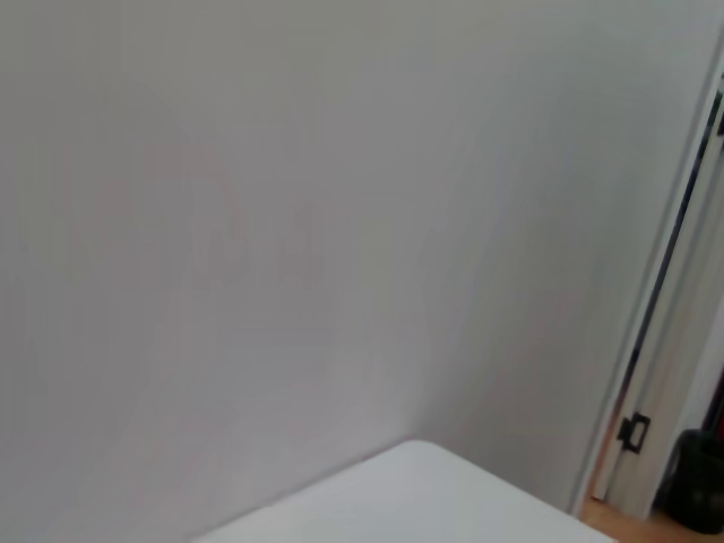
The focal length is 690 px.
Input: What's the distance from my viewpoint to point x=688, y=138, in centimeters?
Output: roughly 113.4cm
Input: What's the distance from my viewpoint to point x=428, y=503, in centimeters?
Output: roughly 61.0cm
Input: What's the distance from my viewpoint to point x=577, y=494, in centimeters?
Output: roughly 125.2cm
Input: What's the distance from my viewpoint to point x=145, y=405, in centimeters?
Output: roughly 43.4cm
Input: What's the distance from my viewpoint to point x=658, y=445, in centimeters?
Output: roughly 162.0cm
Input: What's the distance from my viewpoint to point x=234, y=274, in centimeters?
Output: roughly 46.0cm
